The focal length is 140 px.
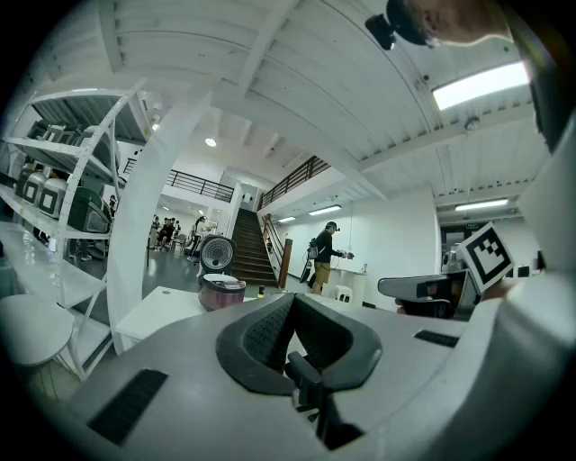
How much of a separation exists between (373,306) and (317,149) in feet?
10.235

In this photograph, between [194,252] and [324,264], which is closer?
[324,264]

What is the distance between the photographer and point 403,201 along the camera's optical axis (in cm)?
231.3

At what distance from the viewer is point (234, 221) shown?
2.844 m

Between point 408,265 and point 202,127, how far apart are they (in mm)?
8267

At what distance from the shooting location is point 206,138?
5013mm

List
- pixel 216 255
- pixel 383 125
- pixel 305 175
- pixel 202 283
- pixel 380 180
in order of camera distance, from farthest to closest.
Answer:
pixel 305 175 → pixel 380 180 → pixel 383 125 → pixel 216 255 → pixel 202 283

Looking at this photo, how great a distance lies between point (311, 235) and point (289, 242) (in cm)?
137.2

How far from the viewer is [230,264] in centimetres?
99.3

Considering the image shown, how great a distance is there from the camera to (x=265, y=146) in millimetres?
5722

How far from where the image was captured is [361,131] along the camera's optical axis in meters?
1.476

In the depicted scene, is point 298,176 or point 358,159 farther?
point 298,176

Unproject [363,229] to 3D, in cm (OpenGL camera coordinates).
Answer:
(174.9, 0.0, -306.9)

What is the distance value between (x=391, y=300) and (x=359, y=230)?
5.708 ft

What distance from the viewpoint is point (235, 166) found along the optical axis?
597.1cm

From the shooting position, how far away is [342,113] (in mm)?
1285

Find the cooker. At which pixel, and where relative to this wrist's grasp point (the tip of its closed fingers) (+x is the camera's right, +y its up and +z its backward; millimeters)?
(222, 291), offset (-364, -271, -517)

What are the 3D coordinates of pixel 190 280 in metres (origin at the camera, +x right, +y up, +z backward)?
(-2.069, -1.057, -2.313)
